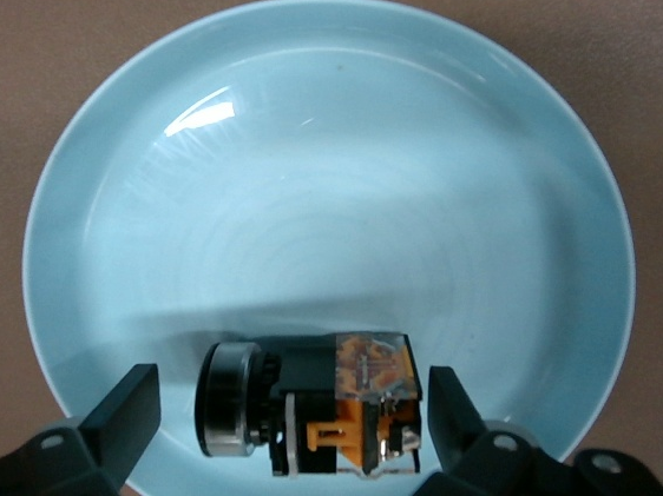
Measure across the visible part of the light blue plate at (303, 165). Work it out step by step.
Real size ≈ 17.7 cm
Edge pixels: (25, 246), (630, 246)
Apparent size = 630 − 25 = 605 px
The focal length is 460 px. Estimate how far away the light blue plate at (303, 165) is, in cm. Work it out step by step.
Distance from the camera = focal length × real size ÷ apparent size = 460 × 17.7 ÷ 605 = 13.5 cm
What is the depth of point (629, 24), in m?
0.133
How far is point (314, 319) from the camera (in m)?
0.156
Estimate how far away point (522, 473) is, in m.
0.095
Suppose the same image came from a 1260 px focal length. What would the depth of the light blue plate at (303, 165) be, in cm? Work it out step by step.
Distance from the camera = focal length × real size ÷ apparent size = 1260 × 17.7 ÷ 605 = 36.9 cm
